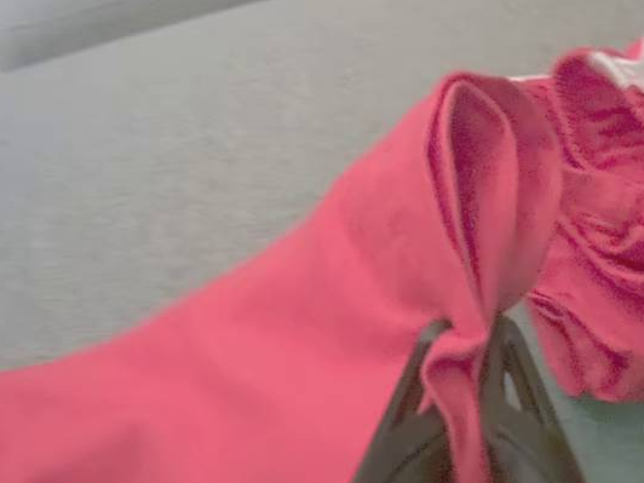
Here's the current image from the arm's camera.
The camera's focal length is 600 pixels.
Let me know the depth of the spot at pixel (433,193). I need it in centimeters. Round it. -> The spot at pixel (433,193) sits about 10 centimeters away.
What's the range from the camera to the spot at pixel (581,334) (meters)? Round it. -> The spot at pixel (581,334) sits about 0.17 meters away.
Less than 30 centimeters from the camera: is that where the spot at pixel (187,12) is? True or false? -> False.
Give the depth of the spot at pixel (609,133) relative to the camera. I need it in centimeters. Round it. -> Its depth is about 21 centimeters.
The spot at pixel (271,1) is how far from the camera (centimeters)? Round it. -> About 40 centimeters.
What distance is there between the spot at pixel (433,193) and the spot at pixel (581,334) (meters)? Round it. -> That's roughly 0.09 meters.
